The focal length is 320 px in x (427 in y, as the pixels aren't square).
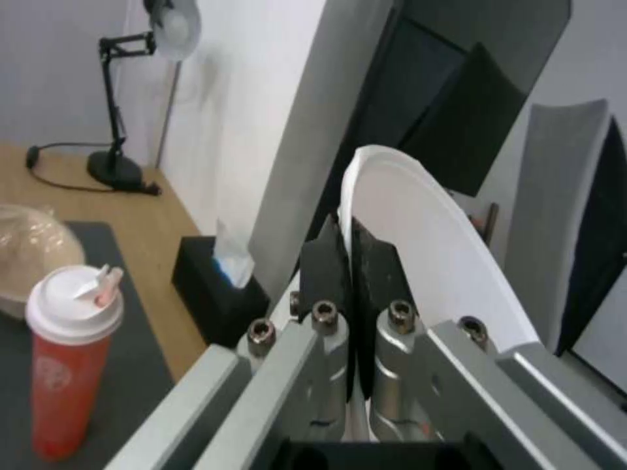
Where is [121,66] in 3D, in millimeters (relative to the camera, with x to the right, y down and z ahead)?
(-783, -508, 1270)

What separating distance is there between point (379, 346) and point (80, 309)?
1.287 ft

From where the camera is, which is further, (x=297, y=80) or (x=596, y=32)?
(x=596, y=32)

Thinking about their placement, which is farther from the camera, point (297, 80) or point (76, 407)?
point (297, 80)

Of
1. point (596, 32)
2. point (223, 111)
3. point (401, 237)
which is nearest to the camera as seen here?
point (401, 237)

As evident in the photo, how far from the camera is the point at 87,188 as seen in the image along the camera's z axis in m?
0.85

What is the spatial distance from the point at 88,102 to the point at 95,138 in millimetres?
120

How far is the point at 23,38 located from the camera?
1.04m

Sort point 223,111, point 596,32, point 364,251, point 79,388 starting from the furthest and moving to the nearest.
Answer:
point 596,32, point 223,111, point 79,388, point 364,251

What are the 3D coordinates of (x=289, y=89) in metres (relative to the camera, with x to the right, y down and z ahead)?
(-0.059, -0.249, 0.726)

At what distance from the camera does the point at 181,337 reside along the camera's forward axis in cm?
65.8

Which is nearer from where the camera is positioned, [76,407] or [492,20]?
[76,407]

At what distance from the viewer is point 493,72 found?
901mm

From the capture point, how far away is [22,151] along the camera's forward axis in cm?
83.8

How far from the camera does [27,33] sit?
104.4 cm

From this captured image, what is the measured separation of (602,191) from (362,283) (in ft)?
4.44

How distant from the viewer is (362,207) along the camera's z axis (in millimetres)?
194

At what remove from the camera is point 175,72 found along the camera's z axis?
3.426 ft

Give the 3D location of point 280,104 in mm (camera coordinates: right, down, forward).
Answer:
(-80, -229, 745)

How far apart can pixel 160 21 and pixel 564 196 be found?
1318 millimetres

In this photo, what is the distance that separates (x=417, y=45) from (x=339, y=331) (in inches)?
26.97

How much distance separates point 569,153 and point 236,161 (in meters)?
1.12

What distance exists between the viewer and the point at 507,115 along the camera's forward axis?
110.8 cm
